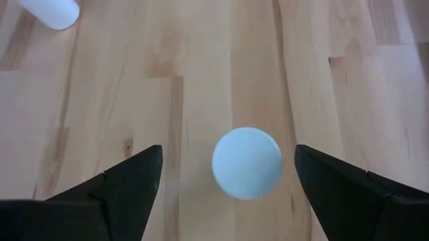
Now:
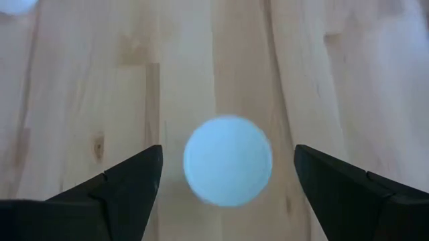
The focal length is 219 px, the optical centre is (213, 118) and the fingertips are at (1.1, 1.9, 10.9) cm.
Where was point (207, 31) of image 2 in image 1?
[225, 49]
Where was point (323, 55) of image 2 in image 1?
[327, 74]
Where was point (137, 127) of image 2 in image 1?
[162, 131]
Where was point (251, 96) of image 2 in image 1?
[262, 106]
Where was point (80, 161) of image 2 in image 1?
[111, 159]
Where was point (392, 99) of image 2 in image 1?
[388, 115]
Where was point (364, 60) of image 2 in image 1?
[364, 81]
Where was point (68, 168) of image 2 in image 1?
[101, 165]
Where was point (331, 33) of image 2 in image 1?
[335, 56]
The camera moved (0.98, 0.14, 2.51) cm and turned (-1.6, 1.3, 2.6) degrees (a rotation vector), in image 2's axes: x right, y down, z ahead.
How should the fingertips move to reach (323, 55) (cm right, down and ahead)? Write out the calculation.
Same point in image 1: (327, 74)
Lens distortion: small
With the camera's turn undone = (327, 74) rotated by (1.6, -1.3, -2.6) degrees = (319, 63)
Parallax in y = 63 - 55 = 8 px, too small to triangulate
Estimated depth ≈ 17.2 cm
Right of the camera ≈ 8.8 cm
Down from the camera ≈ -5.0 cm
From the fingertips = (right, down, depth) - fingertips = (8.8, -5.0, 17.2) - (1.1, 1.9, 10.9) = (7.7, -6.9, 6.3) cm
Would the fingertips close on that exact spot? no
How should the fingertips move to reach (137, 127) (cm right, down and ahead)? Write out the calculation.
Same point in image 1: (162, 131)
Lens distortion: small
With the camera's turn undone = (162, 131) rotated by (1.6, -1.3, -2.6) degrees = (157, 127)
Parallax in x = 157 - 137 = 20 px
Pixels from centre = 157 - 213 = -56 px
Depth = (focal length * move right - pixels from centre * move ahead) / parallax = (219 * 0.98 - (-56) * 2.51) / 20 = (214.62 - (-140.56)) / 20 = 355.18 / 20 = 17.8 cm
Right of the camera = (x - centre x) * depth / focal length = (137 - 213) * 17.8 / 219 = -6.2 cm
Down from the camera = (y - centre y) * depth / focal length = (127 - 118) * 17.8 / 219 = 0.7 cm
From the fingertips = (right, down, depth) - fingertips = (-6.2, 0.7, 17.8) - (1.1, 1.9, 10.9) = (-7.3, -1.2, 6.9) cm
Would the fingertips close on that exact spot? no
